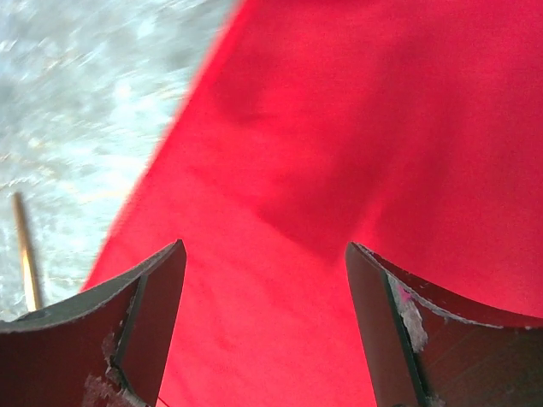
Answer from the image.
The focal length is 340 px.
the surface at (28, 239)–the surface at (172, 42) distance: 7.4 inches
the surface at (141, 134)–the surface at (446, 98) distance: 6.7 inches
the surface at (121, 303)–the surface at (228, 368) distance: 6.4 inches
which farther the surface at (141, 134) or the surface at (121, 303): the surface at (141, 134)
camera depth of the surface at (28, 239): 9.9 inches
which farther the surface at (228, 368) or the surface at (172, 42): the surface at (228, 368)
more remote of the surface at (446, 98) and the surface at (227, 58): the surface at (227, 58)
